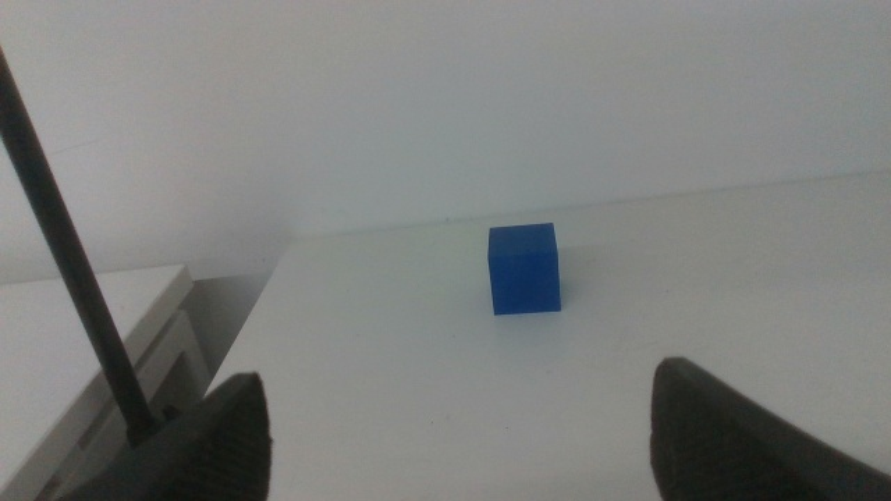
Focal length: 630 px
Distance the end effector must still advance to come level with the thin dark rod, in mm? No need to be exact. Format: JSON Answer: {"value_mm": 288}
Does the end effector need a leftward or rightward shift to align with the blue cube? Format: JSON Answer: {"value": "right"}
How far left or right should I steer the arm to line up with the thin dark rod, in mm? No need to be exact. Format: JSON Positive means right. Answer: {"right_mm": -262}
